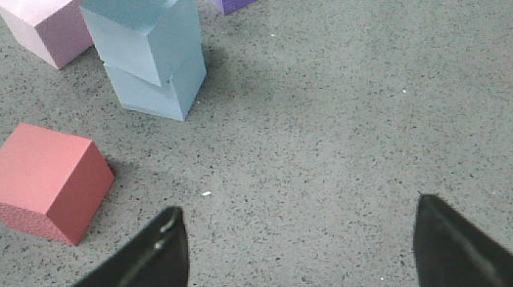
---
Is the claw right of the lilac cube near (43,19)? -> yes
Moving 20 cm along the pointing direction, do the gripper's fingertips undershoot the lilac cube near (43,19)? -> yes
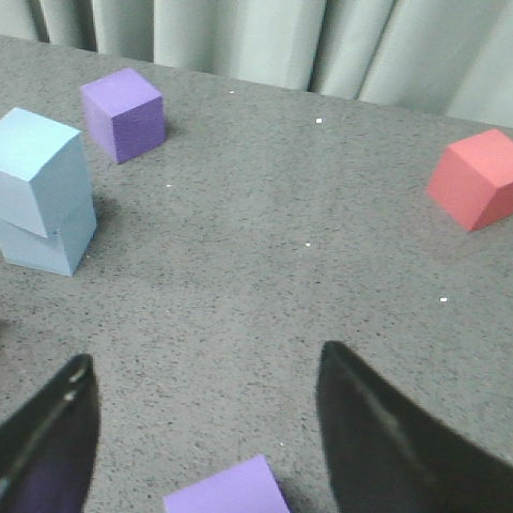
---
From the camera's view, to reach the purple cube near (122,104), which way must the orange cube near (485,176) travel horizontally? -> left
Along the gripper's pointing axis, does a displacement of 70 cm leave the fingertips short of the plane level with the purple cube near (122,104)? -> no
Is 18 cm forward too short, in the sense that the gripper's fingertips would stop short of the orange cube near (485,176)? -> yes
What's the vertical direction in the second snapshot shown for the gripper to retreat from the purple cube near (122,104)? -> down
